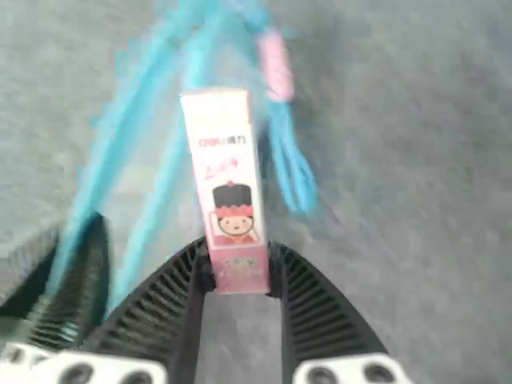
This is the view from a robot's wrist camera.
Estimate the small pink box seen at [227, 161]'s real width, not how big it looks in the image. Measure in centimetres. 2.0
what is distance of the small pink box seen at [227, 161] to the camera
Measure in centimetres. 11.1
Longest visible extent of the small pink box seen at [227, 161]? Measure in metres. 0.067
